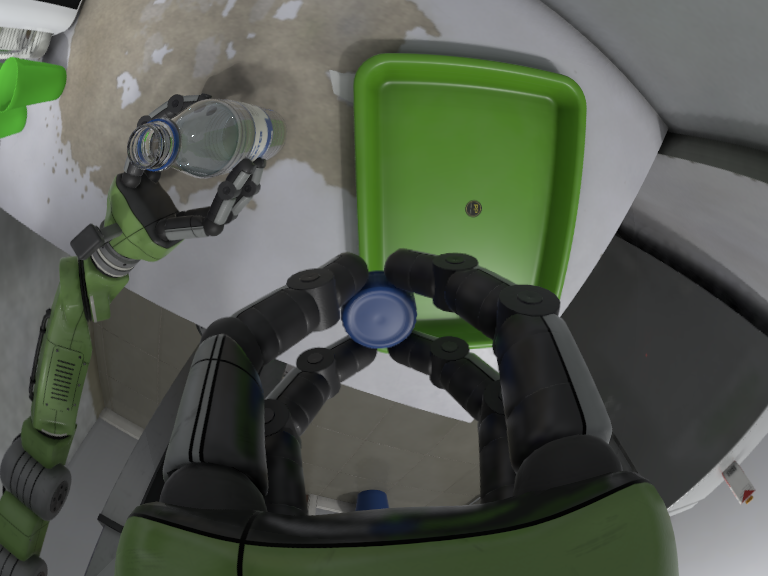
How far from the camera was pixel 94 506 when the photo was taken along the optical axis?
40.00 inches

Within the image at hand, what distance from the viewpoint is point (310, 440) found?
64.97 inches

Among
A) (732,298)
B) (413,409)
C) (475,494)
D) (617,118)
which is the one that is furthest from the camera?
(475,494)

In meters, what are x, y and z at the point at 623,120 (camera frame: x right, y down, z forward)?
(0.323, -0.226, 0.309)

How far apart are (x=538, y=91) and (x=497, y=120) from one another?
65mm

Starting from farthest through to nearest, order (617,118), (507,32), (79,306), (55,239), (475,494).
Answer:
1. (475,494)
2. (55,239)
3. (617,118)
4. (507,32)
5. (79,306)

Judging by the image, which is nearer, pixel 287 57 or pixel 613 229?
pixel 287 57

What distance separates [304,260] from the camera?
0.386m

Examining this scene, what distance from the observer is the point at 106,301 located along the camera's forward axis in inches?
10.29

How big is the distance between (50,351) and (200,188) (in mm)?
273

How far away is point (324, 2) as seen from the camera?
9.85 inches

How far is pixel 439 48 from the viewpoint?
280 millimetres

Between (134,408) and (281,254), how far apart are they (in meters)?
2.081

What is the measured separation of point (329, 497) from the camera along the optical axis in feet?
6.481

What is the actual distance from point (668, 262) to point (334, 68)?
126.9cm

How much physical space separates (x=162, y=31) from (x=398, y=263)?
430mm

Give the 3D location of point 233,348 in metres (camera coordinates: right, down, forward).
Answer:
(-0.036, 0.014, 0.070)

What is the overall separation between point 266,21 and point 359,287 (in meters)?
0.347

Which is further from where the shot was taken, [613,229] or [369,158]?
[613,229]

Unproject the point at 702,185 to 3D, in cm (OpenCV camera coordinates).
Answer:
(47.5, -15.3, 29.6)

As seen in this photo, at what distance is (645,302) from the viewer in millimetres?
742

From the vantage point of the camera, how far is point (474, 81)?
11.42 inches

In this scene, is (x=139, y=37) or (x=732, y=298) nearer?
(x=139, y=37)
